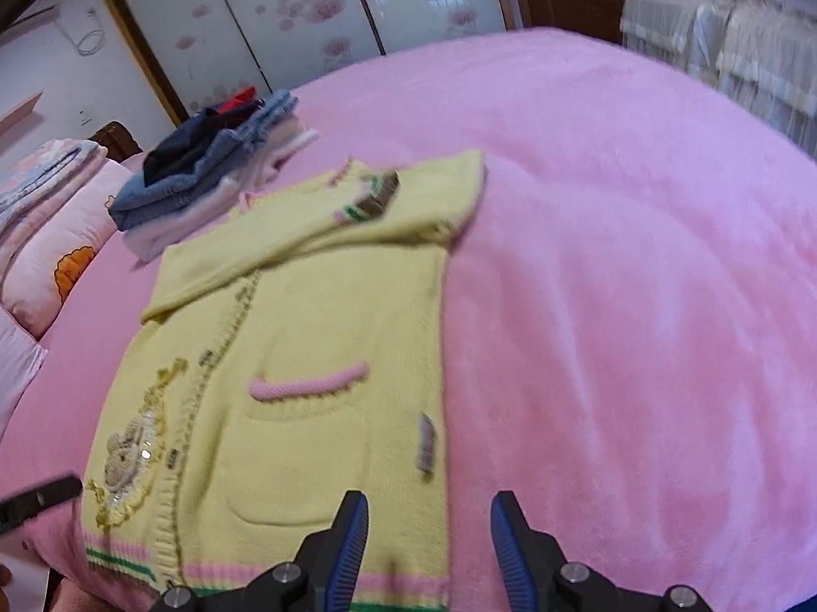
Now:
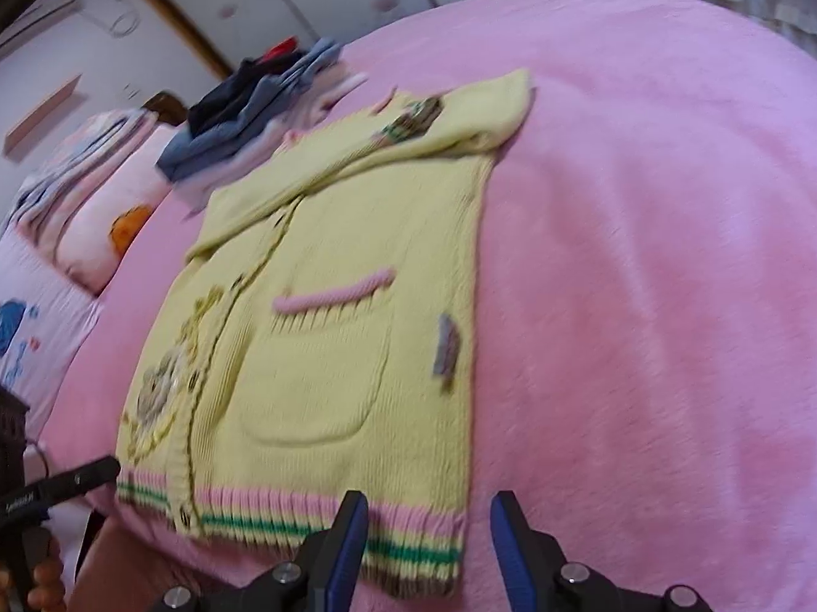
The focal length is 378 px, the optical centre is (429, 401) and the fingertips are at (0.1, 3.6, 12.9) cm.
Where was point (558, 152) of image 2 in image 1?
[510, 245]
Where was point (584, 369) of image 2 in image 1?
[538, 456]
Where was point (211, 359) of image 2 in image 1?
[188, 437]
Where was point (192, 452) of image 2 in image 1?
[178, 529]
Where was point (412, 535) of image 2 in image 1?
[405, 597]
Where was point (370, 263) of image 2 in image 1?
[343, 354]
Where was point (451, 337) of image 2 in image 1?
[429, 435]
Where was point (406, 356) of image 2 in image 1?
[388, 449]
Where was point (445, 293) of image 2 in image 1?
[419, 392]
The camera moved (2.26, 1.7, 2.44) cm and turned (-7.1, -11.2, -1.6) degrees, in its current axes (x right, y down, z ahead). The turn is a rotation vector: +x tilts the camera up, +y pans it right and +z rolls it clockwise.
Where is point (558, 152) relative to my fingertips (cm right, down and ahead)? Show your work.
Match in image 1: (510, 245)
Lens distortion: too large to triangulate
Depth by eye ≈ 16.5 cm
Right of the camera ≈ 7.1 cm
Down from the camera ≈ -13.7 cm
Offset = (right, down, depth) - fingertips = (7.1, -13.7, 16.5) - (0.1, 3.6, 12.9) = (7.0, -17.3, 3.6) cm
Between the fingers? no
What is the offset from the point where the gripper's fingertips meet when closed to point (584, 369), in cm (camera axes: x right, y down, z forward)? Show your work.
Match in image 1: (538, 456)
Lens distortion: too large to triangulate
Depth by eye ≈ 11.9 cm
Right of the camera ≈ 5.2 cm
Down from the camera ≈ -1.1 cm
Offset = (right, down, depth) - fingertips = (5.2, -1.1, 11.9) - (0.1, 3.6, 12.9) = (5.1, -4.7, -1.0) cm
Between the fingers? no
